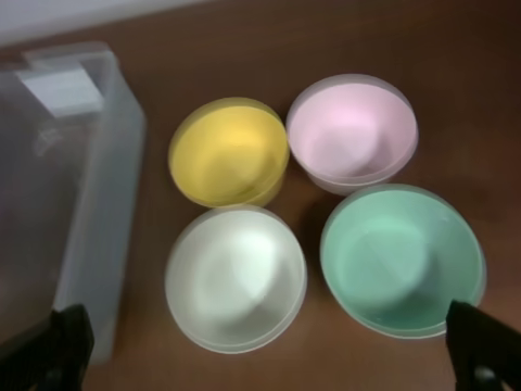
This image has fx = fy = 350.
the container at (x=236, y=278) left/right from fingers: Left by 2.5 cm
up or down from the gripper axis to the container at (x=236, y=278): Down
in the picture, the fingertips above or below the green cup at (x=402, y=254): Below
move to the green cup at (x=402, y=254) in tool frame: Right by 12.6 cm, then down by 11.0 cm, then forward by 19.5 cm
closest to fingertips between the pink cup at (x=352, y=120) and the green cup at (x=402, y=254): The green cup
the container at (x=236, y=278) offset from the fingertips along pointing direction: 20.1 cm
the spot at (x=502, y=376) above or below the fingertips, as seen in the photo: Below
